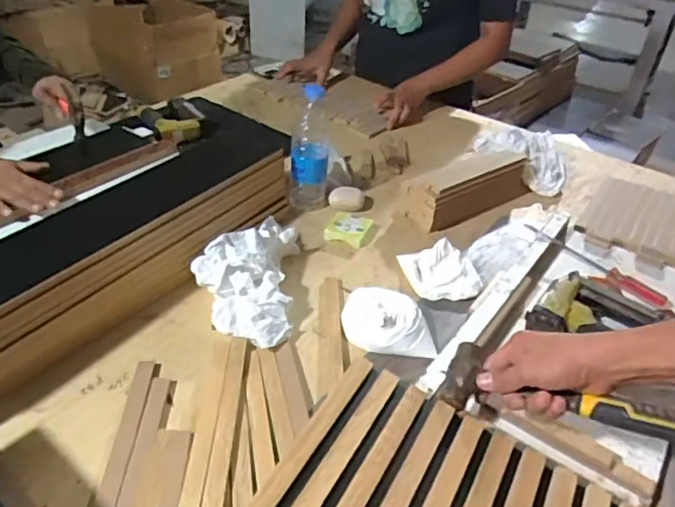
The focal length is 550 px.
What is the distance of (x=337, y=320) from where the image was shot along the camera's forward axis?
764mm

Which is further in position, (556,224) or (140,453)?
(556,224)

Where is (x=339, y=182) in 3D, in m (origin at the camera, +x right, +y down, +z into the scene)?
(0.003, -0.130, 1.011)

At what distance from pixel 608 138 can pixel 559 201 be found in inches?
64.61

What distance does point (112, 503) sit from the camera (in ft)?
1.77

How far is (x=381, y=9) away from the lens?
1.37 meters

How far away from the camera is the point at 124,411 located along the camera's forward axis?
62.0 centimetres

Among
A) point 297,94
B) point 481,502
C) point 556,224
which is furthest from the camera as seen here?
point 297,94

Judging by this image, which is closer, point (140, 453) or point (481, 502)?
point (481, 502)

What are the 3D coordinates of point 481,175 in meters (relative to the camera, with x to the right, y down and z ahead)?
(0.246, -0.133, 0.938)

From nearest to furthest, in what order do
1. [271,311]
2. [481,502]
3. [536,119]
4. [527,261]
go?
[481,502], [271,311], [527,261], [536,119]

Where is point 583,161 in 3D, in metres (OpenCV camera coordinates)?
(0.530, -0.197, 1.185)

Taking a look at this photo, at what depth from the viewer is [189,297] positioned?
778 mm

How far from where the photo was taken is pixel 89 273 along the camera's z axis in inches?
26.11

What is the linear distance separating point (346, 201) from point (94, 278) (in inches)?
17.25

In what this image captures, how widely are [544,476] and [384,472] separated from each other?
0.16 meters

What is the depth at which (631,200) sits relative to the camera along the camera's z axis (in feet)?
3.43

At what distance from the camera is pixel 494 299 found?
726 millimetres

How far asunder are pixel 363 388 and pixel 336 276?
283mm

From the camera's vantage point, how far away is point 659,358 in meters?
0.47

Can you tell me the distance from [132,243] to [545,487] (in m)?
0.55

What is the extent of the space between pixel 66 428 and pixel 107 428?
0.04 metres

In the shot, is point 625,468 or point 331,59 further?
point 331,59
